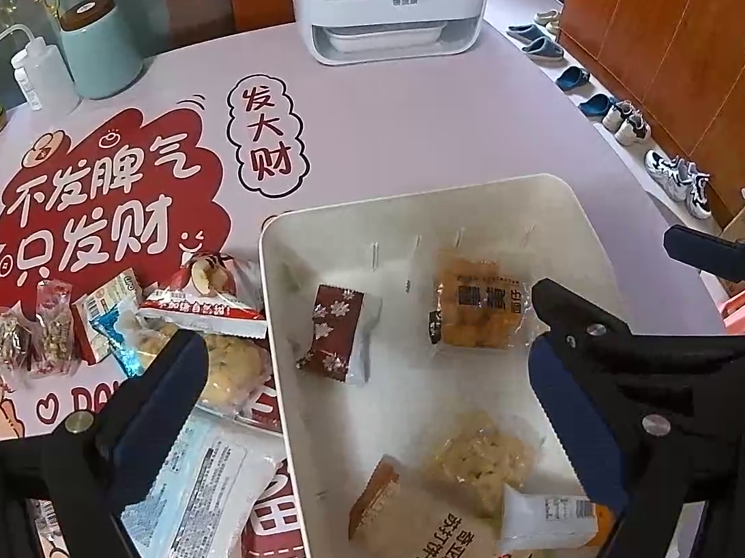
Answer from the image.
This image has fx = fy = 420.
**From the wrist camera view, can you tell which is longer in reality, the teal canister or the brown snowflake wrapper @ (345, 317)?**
the teal canister

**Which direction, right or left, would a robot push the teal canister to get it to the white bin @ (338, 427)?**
right

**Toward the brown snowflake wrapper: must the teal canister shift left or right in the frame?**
right

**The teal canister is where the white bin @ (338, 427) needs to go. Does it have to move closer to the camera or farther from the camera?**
farther

